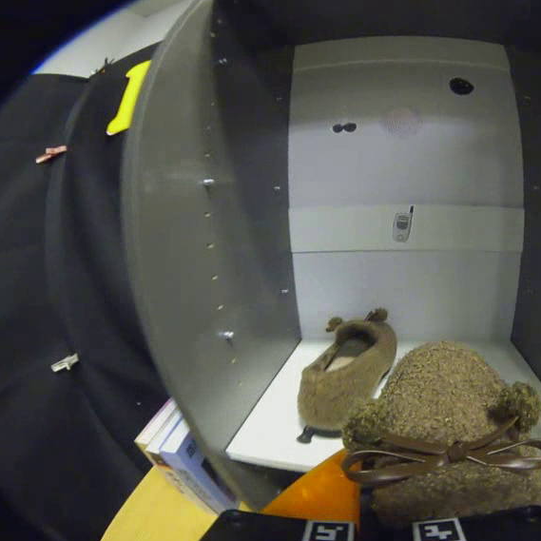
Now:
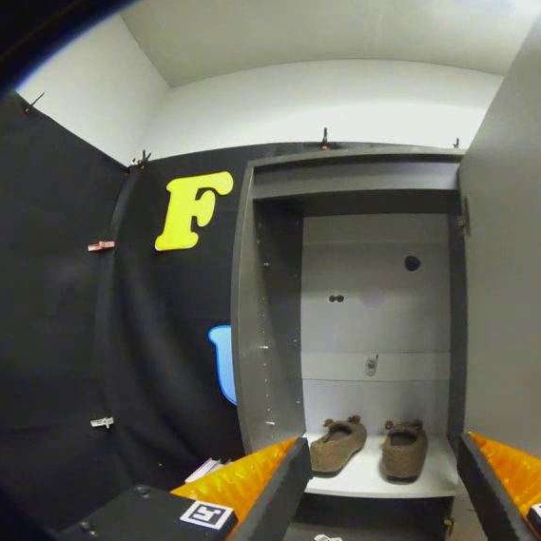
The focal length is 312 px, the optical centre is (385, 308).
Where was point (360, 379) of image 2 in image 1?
[386, 248]
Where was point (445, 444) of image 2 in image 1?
[511, 353]
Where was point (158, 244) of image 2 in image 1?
[110, 129]
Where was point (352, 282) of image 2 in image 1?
[370, 106]
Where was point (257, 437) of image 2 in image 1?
[200, 363]
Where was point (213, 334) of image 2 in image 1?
hidden
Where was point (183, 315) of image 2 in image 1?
hidden
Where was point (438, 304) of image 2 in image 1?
[505, 138]
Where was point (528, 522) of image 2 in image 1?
on the gripper
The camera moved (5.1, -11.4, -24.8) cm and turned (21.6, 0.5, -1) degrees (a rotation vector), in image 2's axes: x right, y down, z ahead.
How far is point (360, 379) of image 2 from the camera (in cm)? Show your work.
In image 1: (386, 248)
Lens distortion: too large to triangulate
Depth by eye ~ 68.8 cm
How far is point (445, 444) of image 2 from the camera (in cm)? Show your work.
In image 1: (511, 353)
Lens distortion: too large to triangulate
Depth by eye ~ 60.1 cm
